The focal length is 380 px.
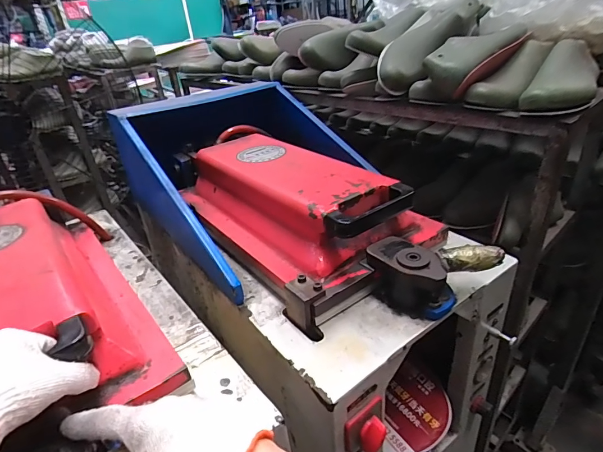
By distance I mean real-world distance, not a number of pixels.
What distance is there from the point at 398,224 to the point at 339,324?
0.198 meters

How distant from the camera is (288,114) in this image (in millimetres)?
935

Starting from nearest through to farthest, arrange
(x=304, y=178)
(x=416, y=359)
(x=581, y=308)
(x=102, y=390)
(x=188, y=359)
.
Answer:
(x=102, y=390), (x=188, y=359), (x=304, y=178), (x=416, y=359), (x=581, y=308)

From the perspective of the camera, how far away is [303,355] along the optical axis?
1.580 feet

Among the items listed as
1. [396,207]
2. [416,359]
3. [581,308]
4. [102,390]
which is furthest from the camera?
[581,308]

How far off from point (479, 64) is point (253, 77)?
2.102 ft

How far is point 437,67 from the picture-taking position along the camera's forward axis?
635 mm

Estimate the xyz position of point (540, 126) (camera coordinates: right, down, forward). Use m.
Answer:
(0.361, -0.150, 0.579)

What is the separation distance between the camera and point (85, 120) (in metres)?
1.850

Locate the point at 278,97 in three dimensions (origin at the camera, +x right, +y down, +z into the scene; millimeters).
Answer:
(-56, -317, 950)

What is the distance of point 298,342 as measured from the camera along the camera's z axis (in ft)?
1.640

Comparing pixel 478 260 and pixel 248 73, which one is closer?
pixel 478 260

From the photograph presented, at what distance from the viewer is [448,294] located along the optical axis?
53.7cm

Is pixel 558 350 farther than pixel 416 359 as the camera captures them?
Yes

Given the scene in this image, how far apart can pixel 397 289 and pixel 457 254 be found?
0.094 meters

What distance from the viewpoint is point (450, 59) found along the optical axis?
2.099ft

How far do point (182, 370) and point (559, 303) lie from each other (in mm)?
1006

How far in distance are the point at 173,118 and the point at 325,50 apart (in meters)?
0.391

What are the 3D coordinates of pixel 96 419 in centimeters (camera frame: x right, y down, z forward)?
(-17.2, 16.3, 32.4)

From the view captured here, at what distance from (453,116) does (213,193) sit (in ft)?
1.581

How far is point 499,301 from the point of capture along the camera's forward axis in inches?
25.51

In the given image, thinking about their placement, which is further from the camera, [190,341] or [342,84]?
[342,84]

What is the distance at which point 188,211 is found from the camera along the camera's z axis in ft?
2.124
